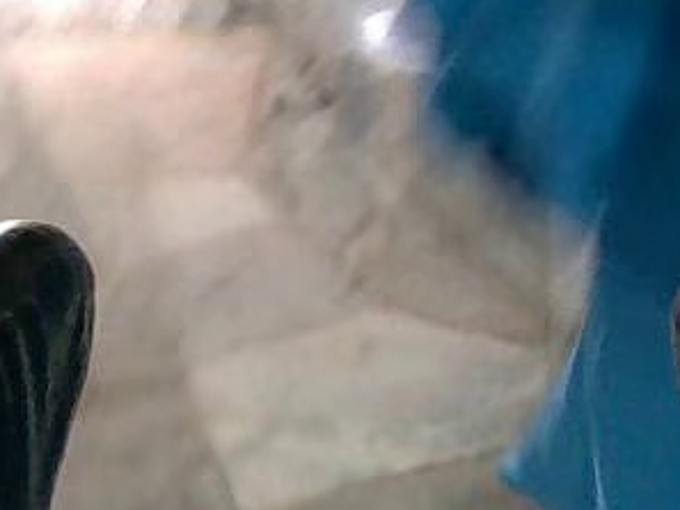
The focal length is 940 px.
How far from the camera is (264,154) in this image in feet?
3.044

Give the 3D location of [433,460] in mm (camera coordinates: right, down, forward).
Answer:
(77, 169, 762)

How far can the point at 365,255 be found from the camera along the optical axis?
86.1 cm

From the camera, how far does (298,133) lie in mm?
935

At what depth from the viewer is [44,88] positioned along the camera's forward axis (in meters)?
1.015

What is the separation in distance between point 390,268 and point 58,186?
0.357m

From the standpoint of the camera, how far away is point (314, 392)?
0.807 metres

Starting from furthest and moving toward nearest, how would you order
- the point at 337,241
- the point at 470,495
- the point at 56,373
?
the point at 337,241, the point at 470,495, the point at 56,373

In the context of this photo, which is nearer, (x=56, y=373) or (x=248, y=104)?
(x=56, y=373)

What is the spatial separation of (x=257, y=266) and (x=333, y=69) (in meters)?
0.242

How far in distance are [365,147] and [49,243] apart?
833mm

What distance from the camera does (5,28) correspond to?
1075 millimetres

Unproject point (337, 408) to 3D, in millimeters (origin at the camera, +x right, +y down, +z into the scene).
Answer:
(-2, 132, 797)

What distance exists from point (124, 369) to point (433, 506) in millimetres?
302

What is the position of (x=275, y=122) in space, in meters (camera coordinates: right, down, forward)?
(-0.066, -0.137, 0.947)

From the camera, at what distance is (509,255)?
84.4 cm

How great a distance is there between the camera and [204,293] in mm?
862

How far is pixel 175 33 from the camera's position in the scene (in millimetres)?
1032

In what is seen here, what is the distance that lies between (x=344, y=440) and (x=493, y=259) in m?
0.213

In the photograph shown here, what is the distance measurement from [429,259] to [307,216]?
0.126m

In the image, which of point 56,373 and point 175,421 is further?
point 175,421

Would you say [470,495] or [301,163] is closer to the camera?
[470,495]

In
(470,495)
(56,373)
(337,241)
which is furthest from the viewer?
(337,241)
